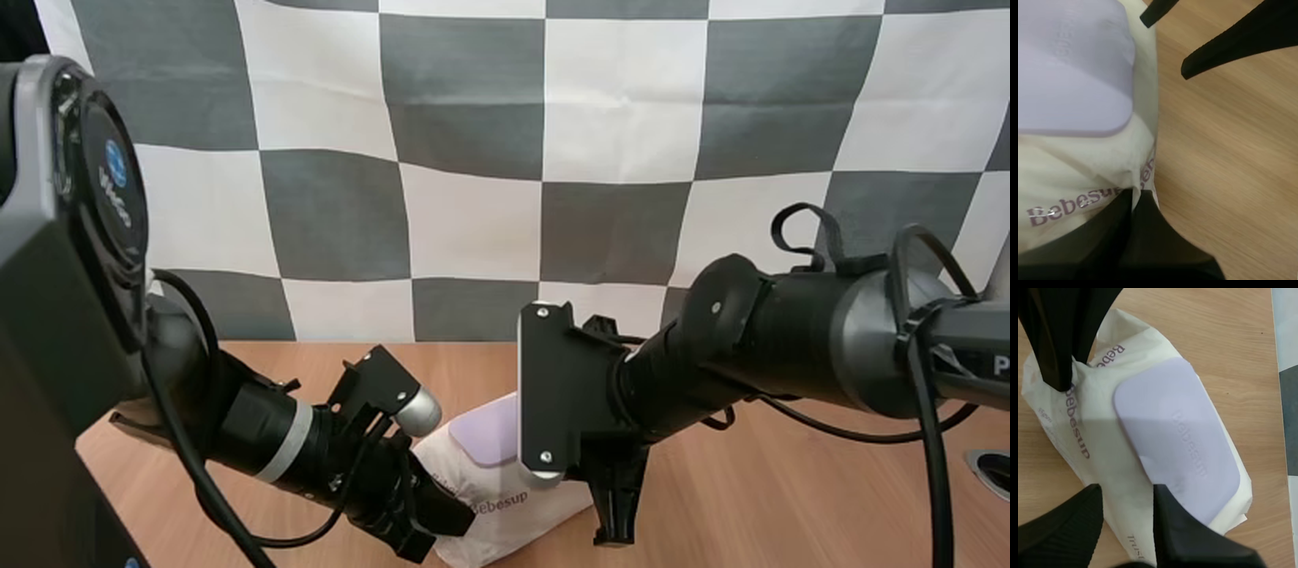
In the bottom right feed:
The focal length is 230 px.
The length of the lavender lid near column 1176, row 437 is about 4 in.
